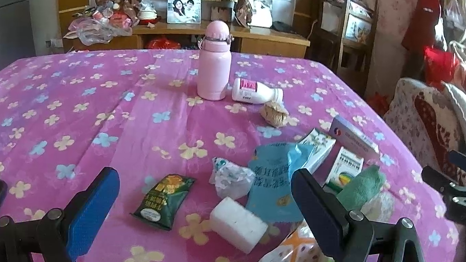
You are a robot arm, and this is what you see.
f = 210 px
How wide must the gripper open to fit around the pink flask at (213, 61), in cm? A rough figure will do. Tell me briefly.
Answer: Edge to edge, the pink flask at (213, 61) spans 7 cm.
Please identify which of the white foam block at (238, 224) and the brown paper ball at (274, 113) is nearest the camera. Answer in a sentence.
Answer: The white foam block at (238, 224) and the brown paper ball at (274, 113) differ in depth, and the closer of them is the white foam block.
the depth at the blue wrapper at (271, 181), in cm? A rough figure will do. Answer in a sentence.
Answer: Along the camera's viewing axis, the blue wrapper at (271, 181) is 24 cm out.
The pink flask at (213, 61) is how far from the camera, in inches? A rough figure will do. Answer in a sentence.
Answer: From the lens, the pink flask at (213, 61) is about 16 in away.
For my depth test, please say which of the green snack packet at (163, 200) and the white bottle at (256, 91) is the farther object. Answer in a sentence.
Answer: Between the green snack packet at (163, 200) and the white bottle at (256, 91), the one lying at greater depth is the white bottle.
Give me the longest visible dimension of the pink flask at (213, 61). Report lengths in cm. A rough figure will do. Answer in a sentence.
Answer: The actual length of the pink flask at (213, 61) is close to 17 cm.
